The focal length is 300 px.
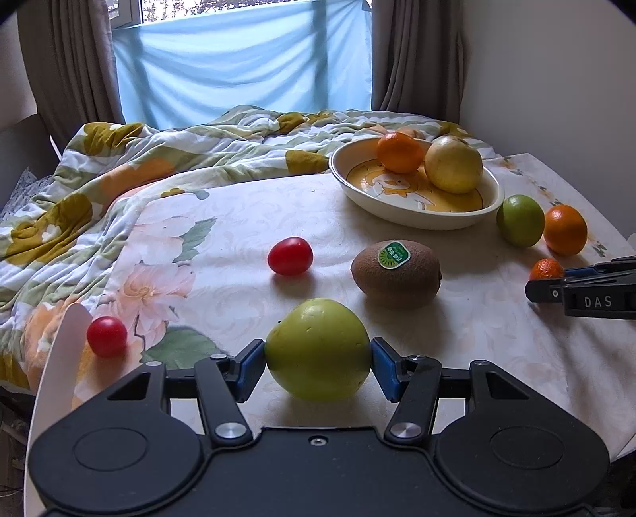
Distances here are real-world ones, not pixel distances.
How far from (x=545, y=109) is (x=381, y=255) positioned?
1.082 meters

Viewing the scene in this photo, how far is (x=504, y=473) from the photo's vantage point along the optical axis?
0.041 m

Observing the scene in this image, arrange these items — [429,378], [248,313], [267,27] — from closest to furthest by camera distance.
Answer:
[429,378]
[248,313]
[267,27]

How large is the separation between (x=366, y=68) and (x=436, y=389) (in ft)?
5.385

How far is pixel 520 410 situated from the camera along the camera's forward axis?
0.197 feet

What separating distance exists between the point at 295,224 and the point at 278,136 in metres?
0.865

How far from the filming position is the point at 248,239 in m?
0.265

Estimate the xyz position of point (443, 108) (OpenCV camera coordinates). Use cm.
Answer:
(64.1, -87.2, 124.8)

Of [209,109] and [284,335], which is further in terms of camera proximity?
[209,109]

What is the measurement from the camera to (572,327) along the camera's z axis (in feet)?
0.593

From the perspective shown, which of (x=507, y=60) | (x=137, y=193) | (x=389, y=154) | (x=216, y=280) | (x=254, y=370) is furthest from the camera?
(x=507, y=60)

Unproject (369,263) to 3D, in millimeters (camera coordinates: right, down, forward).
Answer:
(33, -10, 193)

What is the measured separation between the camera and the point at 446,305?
0.674ft

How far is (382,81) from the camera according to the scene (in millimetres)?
1197

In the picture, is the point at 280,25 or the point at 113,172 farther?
the point at 280,25

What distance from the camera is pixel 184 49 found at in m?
1.002

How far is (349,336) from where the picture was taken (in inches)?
5.06

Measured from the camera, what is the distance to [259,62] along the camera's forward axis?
114.2 centimetres

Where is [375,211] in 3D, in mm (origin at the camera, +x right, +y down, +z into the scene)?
(51, -60, 259)

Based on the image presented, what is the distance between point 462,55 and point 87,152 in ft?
5.287

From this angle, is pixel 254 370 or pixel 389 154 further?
pixel 389 154

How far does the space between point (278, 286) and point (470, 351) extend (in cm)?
14.6

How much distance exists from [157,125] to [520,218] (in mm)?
1614
